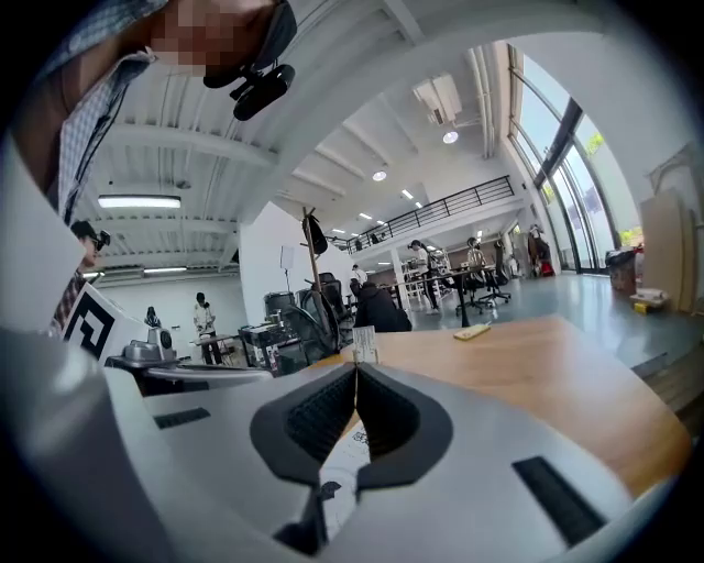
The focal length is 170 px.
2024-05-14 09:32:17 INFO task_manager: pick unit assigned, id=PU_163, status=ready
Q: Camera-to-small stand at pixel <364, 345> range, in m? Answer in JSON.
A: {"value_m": 0.6}
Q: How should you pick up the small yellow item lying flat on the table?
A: Grip it gently by its sides
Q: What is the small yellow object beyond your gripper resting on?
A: The wooden tabletop
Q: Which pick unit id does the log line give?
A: PU_163
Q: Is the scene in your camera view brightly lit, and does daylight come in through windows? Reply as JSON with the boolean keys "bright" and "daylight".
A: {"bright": true, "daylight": true}
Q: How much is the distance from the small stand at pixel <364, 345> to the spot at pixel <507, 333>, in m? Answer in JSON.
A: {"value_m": 0.6}
